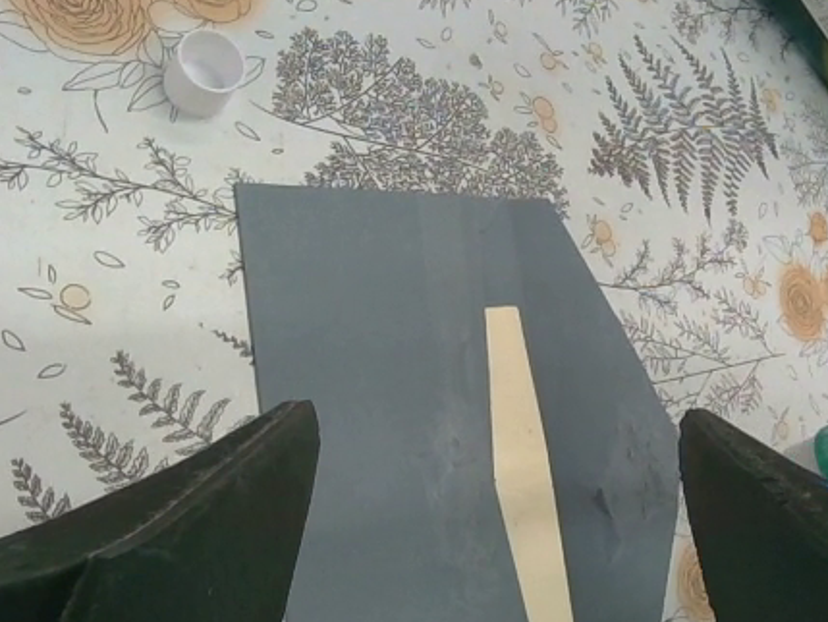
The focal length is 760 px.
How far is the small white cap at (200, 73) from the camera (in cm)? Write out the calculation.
Real size ≈ 2.6 cm
Edges: (176, 107), (227, 39)
Size in pixels = √((227 - 176)² + (107 - 39)²) = 85 px
Distance = focal length × real size / size in pixels = 760 × 2.6 / 85 = 23.2 cm
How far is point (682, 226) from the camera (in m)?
0.37
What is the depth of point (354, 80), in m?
0.28
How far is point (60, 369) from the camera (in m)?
0.20
